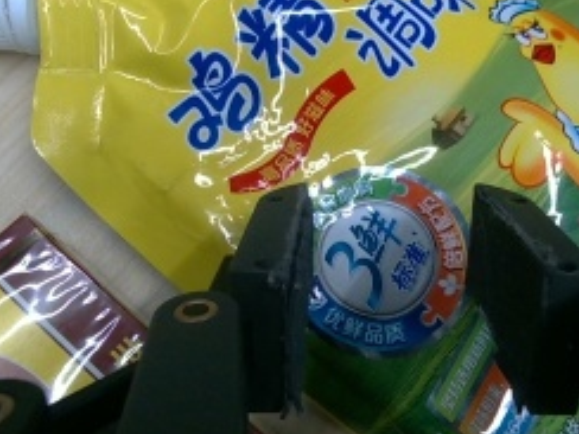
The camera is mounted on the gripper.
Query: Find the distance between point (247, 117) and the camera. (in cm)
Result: 12.5 cm.
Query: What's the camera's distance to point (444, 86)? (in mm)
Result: 120 mm.
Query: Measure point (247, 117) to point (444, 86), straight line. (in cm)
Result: 4.8 cm.
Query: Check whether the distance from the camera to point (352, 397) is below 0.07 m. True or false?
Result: False.
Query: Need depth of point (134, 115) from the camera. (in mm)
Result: 126 mm.
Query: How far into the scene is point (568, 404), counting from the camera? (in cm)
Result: 7.2 cm.
